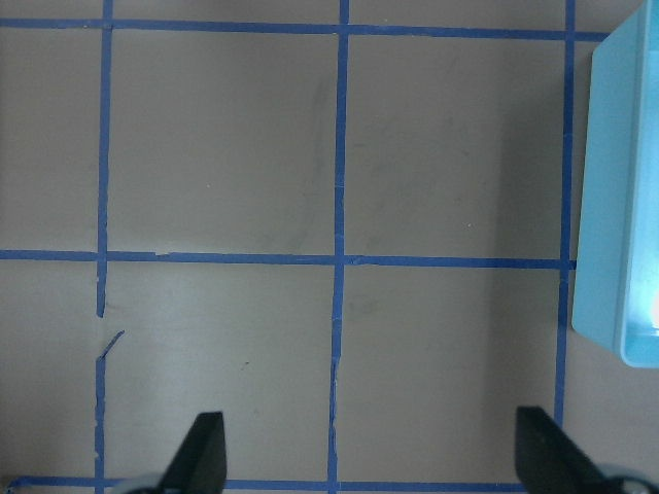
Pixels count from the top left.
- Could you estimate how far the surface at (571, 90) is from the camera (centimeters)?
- 50.1 cm
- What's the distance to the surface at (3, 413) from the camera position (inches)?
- 19.8 in
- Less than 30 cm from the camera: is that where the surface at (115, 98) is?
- no
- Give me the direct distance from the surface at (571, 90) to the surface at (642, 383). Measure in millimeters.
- 322 mm
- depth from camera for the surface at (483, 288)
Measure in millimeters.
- 506 mm
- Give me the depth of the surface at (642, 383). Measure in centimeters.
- 51.1 cm
